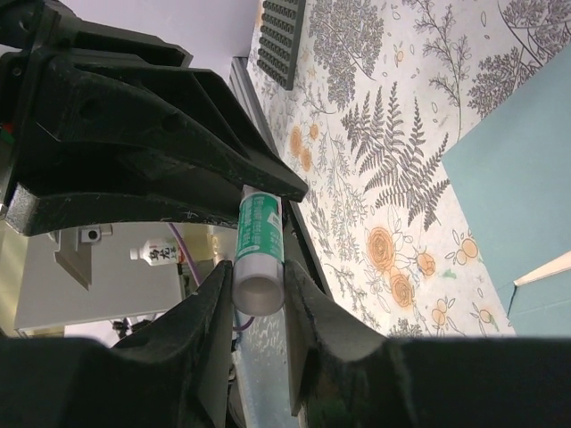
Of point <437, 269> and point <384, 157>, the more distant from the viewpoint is point <384, 157>.
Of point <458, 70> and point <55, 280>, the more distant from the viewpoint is point <55, 280>.
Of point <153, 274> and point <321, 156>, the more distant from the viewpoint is point <153, 274>.
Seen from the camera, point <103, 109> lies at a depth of 12.1 cm.
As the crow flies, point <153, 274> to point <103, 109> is 252.4 cm.
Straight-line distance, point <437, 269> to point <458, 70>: 13.5 cm.
